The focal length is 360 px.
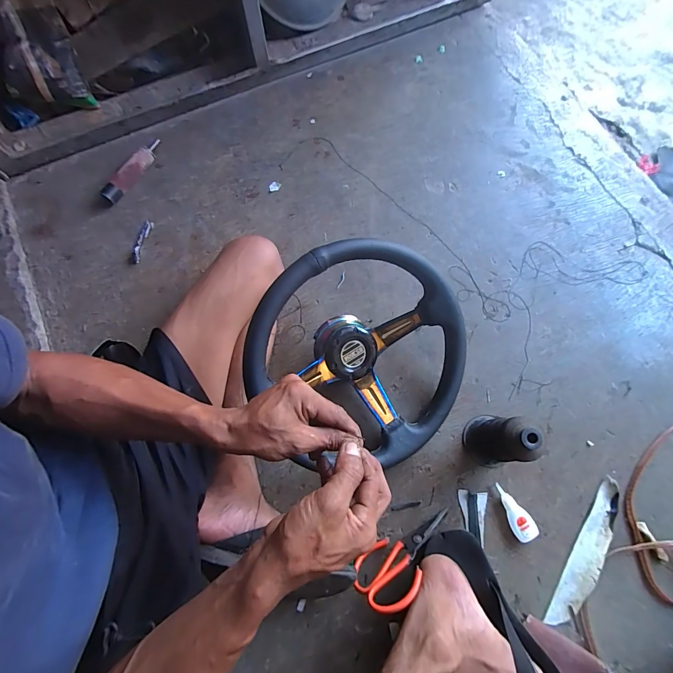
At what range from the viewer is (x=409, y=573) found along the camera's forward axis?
0.49 m

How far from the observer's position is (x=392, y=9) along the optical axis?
0.83 m

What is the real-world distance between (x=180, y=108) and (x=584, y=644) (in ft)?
3.89

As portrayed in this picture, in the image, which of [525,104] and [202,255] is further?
[525,104]

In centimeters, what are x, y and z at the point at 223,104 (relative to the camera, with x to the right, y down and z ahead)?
(-25.3, -51.9, 79.8)

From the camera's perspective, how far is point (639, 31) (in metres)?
1.07

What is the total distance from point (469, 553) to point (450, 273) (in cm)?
46.2

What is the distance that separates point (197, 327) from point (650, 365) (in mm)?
757

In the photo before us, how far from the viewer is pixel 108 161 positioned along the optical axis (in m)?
0.78

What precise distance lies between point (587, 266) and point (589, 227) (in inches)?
3.58

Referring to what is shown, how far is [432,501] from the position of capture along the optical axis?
55.8cm

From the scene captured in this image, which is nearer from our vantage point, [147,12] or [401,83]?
[147,12]

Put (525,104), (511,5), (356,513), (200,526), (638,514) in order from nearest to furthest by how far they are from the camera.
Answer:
(356,513)
(200,526)
(638,514)
(525,104)
(511,5)

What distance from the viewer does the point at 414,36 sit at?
870 millimetres

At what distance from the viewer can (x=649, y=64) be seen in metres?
1.02

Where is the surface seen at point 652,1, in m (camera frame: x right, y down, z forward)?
(0.993, -1.054, 1.121)

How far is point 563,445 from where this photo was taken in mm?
579

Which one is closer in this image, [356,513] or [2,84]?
[356,513]

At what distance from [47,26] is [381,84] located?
64.7 cm

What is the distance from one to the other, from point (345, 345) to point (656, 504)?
54.3 cm

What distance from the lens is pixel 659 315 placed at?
25.40 inches

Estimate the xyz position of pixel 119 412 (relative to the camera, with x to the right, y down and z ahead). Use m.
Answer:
(-0.218, 0.076, 0.357)

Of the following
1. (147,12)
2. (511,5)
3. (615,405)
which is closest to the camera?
(615,405)
